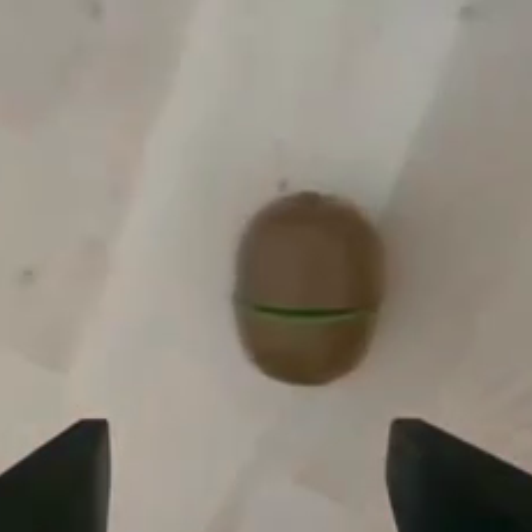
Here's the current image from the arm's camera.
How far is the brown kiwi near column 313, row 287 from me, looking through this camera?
roughly 9.5 inches
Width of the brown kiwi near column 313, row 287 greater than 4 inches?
nope
